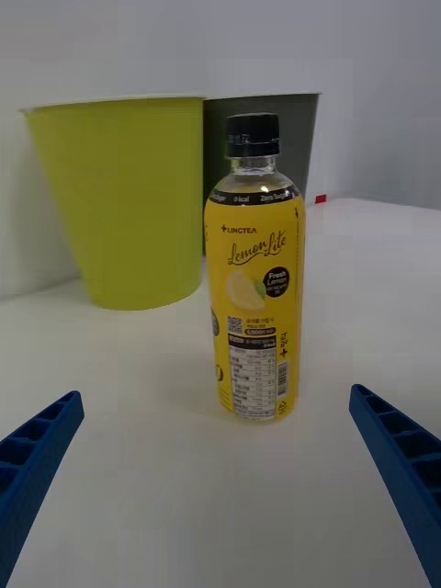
- Report the depth value at the PET bottle at (255, 276). Measure in cm.
- approximately 21.3 cm
- Say which is nearer to the lens: the point at (28, 224) or the point at (269, 65).
- the point at (28, 224)
- how far away is the point at (414, 444) from the camera in this shot
Measure in cm.
- approximately 11.3 cm
- Is the point at (424, 172) farther from the camera than the point at (242, 467)?
- yes
